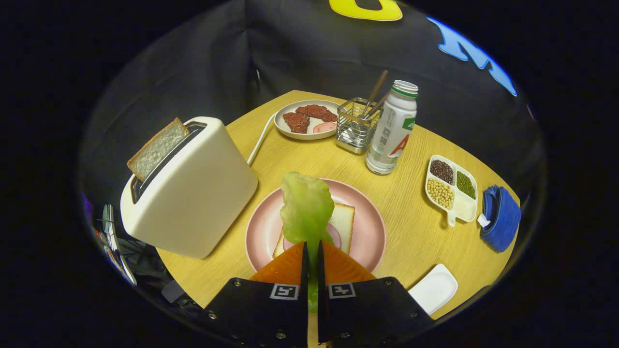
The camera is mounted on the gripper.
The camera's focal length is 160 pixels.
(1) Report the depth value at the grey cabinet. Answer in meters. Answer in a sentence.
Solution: This photo doesn't show any grey cabinet.
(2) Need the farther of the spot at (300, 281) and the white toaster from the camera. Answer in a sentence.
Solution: The white toaster is further away.
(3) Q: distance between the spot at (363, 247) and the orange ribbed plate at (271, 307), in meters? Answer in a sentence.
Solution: I can't spot any orange ribbed plate.
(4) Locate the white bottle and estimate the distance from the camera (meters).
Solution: (391, 130), 0.207 meters
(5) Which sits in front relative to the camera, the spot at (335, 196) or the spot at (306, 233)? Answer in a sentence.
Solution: That would be the spot at (306, 233).
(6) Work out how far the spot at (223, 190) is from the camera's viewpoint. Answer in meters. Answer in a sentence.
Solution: It's about 0.198 meters away.
